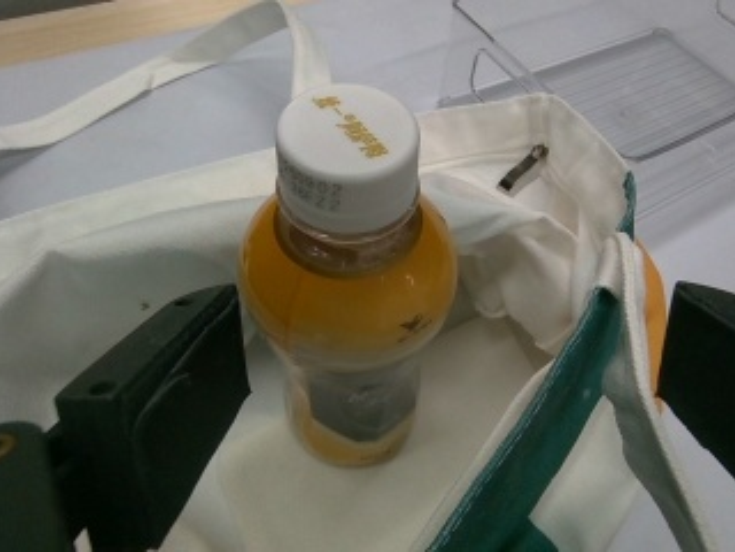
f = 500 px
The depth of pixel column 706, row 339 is 7.7 centimetres.
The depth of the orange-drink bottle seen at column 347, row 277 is 11.5 centimetres.
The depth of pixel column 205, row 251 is 17.4 centimetres.
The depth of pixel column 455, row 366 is 24.7 centimetres.
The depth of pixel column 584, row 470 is 17.8 centimetres.
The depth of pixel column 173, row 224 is 17.5 centimetres.
